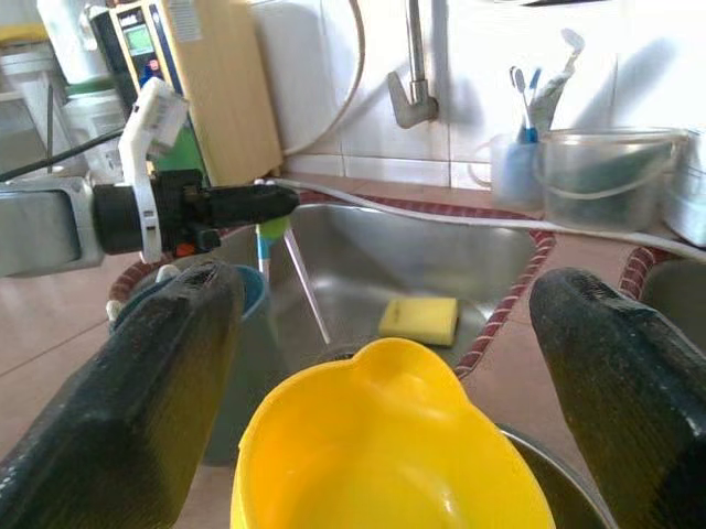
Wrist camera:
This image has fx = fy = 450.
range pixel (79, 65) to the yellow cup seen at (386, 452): 89.9 cm
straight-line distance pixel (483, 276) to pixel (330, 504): 42.1 cm
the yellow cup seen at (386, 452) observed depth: 18.8 cm
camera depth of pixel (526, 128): 47.1 cm
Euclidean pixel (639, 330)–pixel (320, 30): 68.6 cm
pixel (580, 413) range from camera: 8.0 cm
